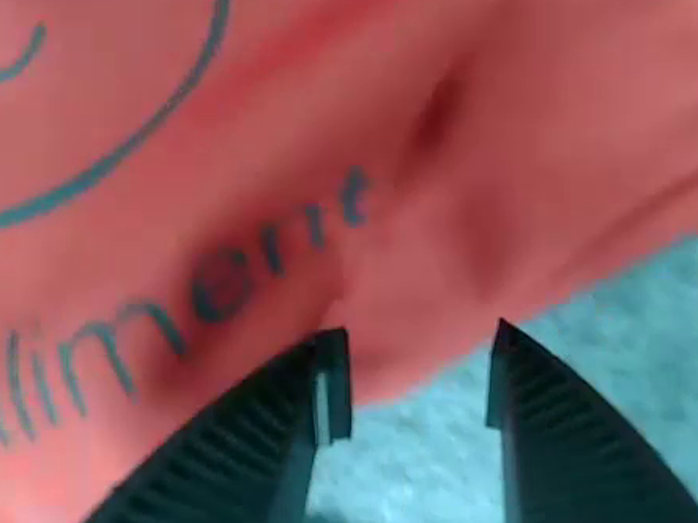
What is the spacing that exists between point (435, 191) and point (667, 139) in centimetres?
4.7

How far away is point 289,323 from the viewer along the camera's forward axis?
0.150 metres

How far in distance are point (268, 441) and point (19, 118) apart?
8.0 centimetres

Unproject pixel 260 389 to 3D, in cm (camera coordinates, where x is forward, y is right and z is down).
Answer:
(11.7, -1.4, 2.1)

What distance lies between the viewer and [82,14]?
12.9 centimetres

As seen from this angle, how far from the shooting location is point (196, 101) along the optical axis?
136 mm

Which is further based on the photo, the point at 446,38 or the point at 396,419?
the point at 396,419

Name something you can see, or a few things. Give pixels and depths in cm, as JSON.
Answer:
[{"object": "red shirt", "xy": [363, 89], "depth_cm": 13.2}]

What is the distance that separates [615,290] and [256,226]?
0.080 metres

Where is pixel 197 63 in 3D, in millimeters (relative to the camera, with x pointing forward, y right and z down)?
(133, -28, -37)

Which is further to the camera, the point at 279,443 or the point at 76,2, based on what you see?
the point at 76,2

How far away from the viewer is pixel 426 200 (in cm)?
14.5

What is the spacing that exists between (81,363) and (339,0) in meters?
0.090

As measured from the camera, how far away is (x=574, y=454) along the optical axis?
0.096 metres

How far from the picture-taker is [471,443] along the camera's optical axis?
0.574 feet

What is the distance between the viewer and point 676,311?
15.7cm

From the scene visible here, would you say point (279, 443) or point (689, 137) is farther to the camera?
point (689, 137)

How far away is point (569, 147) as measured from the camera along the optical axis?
13.8 cm
